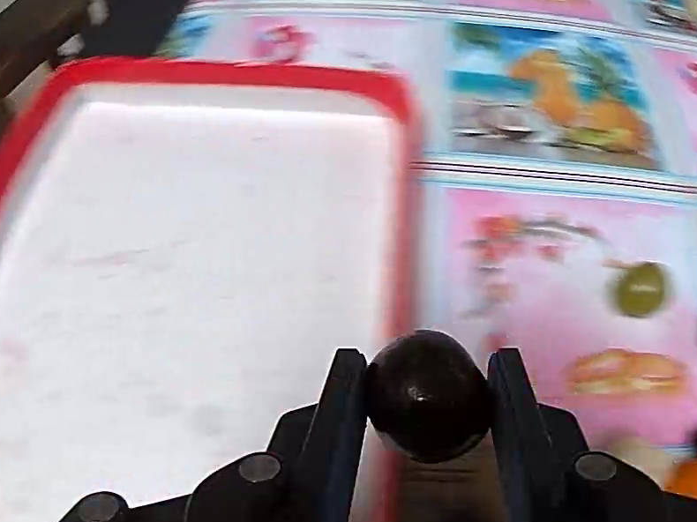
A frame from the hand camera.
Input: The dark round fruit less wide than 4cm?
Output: yes
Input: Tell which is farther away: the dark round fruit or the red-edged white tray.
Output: red-edged white tray
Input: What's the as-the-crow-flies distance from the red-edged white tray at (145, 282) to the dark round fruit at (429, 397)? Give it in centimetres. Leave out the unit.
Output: 16.2
